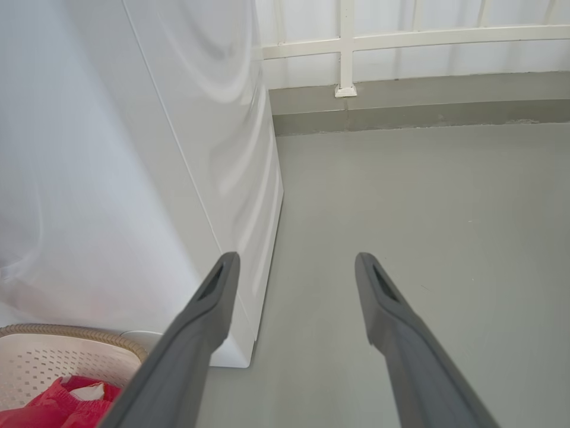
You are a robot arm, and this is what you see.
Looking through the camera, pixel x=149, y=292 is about two hundred eighty-four millimetres away.
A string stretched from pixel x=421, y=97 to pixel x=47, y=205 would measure nine hundred ninety-one millimetres.
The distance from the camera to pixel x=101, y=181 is one hundred ninety-four millimetres.
